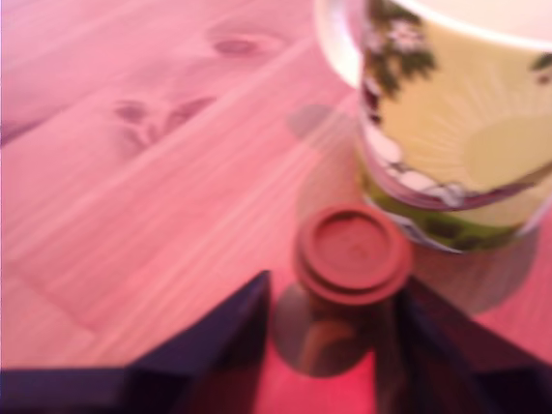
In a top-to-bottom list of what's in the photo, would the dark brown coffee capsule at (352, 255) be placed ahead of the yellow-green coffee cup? no
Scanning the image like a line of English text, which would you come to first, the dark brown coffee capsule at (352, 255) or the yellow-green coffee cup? the dark brown coffee capsule
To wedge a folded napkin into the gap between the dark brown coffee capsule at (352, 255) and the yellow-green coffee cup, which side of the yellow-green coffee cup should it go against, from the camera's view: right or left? left
